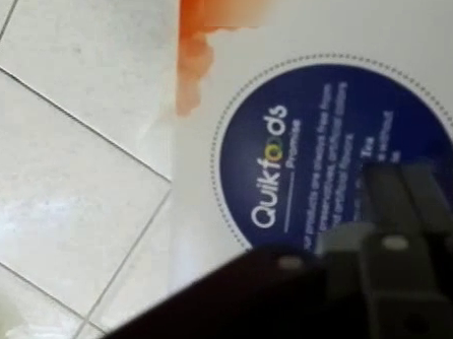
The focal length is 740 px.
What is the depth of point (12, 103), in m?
0.372
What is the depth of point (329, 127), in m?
0.193
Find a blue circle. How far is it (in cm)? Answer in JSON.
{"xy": [332, 118], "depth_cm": 19.1}
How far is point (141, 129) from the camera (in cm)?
36.2
